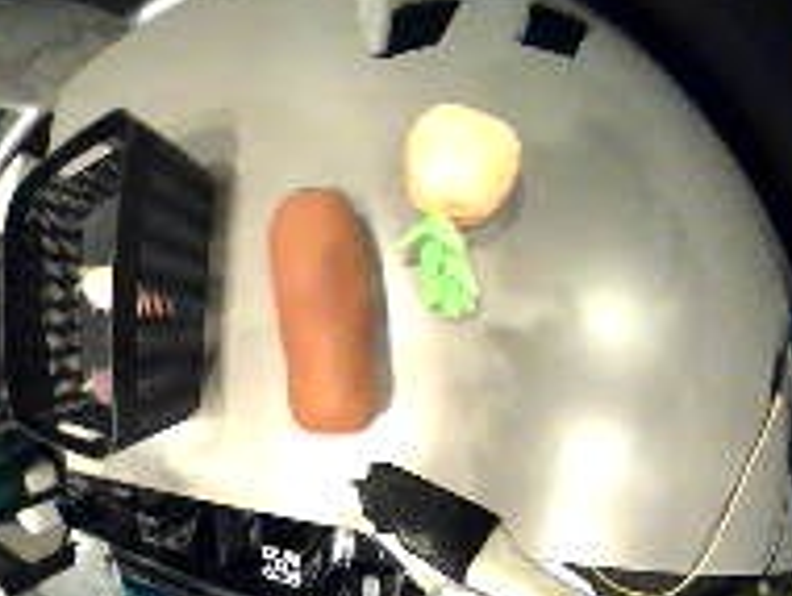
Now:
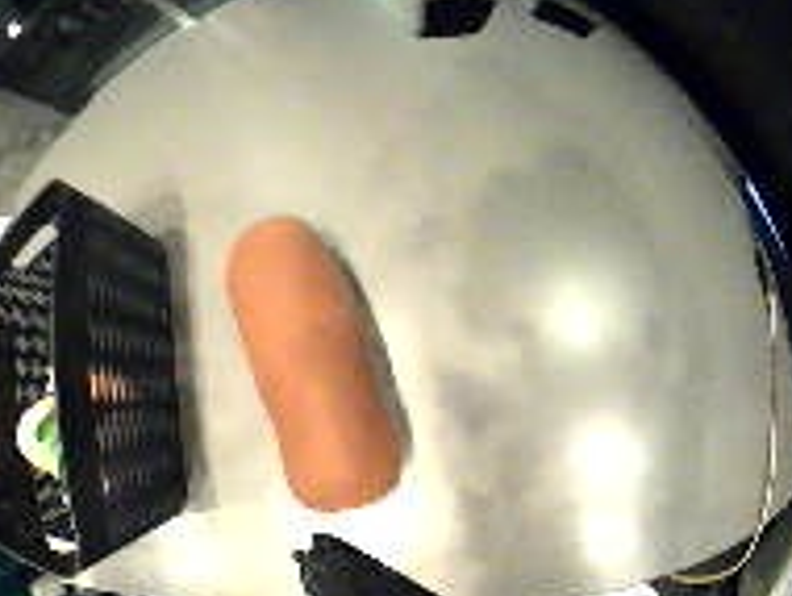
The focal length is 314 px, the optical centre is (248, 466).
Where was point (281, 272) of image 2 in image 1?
[315, 242]
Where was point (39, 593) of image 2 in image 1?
[32, 482]
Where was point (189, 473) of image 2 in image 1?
[204, 385]
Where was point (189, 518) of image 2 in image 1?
[198, 424]
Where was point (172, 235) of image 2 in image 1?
[215, 170]
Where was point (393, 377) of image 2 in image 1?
[389, 337]
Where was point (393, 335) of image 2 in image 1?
[397, 303]
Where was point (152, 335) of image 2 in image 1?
[192, 264]
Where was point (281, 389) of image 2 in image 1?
[297, 335]
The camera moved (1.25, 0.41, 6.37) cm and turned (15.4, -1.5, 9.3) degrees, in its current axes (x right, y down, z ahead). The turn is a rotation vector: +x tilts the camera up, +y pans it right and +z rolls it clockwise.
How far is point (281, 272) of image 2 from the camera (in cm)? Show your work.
Match in image 1: (315, 242)
Lens distortion: too large to triangulate
Estimated depth ≈ 17.4 cm
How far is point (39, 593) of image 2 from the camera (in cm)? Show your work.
Match in image 1: (32, 482)
Lens distortion: too large to triangulate
Estimated depth ≈ 169.8 cm
